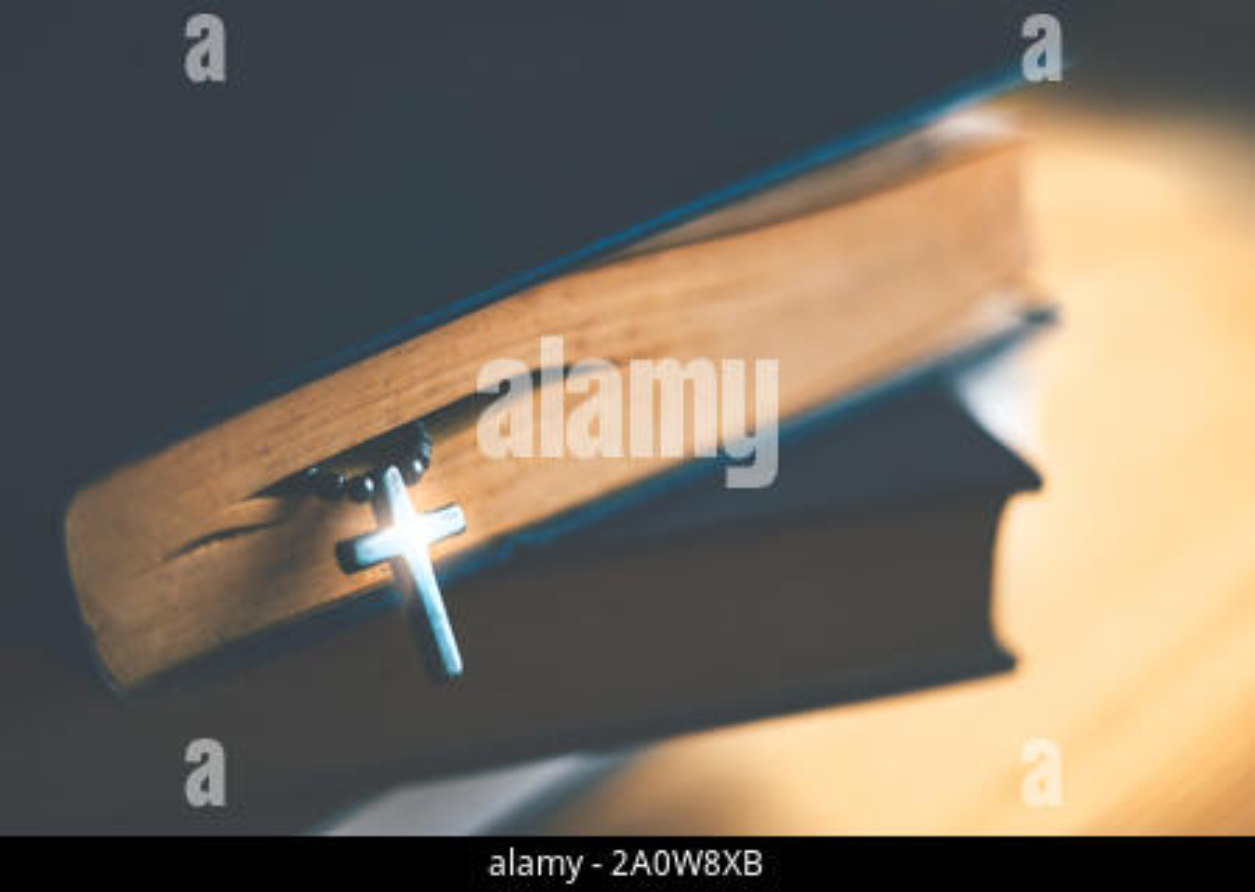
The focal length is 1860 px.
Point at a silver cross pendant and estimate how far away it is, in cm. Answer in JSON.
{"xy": [411, 561], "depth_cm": 26.6}
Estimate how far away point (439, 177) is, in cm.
30.5
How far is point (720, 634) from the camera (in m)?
0.310
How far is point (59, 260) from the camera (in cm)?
28.8
